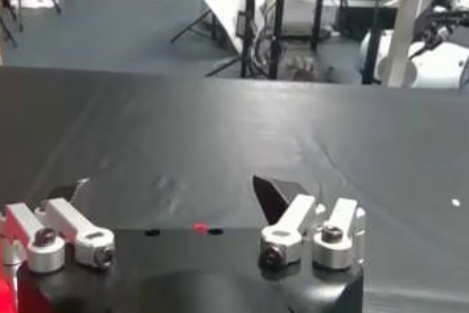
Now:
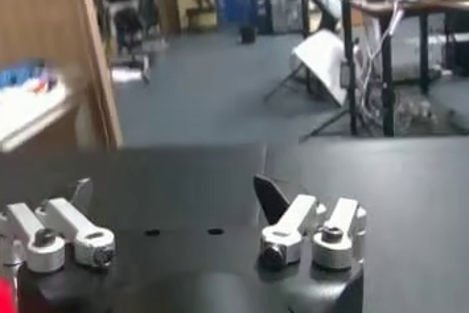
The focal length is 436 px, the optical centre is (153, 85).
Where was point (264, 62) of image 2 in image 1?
[178, 5]
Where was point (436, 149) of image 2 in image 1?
[249, 88]
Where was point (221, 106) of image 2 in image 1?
[128, 43]
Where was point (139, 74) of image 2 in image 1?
[51, 2]
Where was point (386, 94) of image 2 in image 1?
[273, 46]
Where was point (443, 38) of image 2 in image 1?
[337, 2]
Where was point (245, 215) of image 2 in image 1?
[57, 132]
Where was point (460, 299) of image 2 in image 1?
[199, 204]
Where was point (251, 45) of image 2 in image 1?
out of view
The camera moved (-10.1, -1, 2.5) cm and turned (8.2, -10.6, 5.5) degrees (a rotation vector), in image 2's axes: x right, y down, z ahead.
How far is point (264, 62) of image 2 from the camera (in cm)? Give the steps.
Same point in image 1: (178, 5)
Lens distortion: small
Corrected for the turn = (178, 5) rotated by (-8.2, 10.6, -5.5) degrees = (255, 61)
Disparity in x = 255 - 264 = -9 px, too small to triangulate
Depth by eye ≈ 467.9 cm
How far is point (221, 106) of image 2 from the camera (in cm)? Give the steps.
Same point in image 1: (128, 43)
Lens distortion: small
Corrected for the turn = (128, 43) rotated by (-8.2, 10.6, -5.5) degrees = (208, 104)
Disparity in x = 208 - 221 = -13 px
Pixels from centre = 208 - 153 = 55 px
Depth = (focal length × move right - pixels from centre × move ahead) / disparity = (436 × (-10.1) - 55 × 2.5) / (-13) = (-4403.6 - 137.5) / (-13) = -4541.1 / (-13) = 349.3 cm
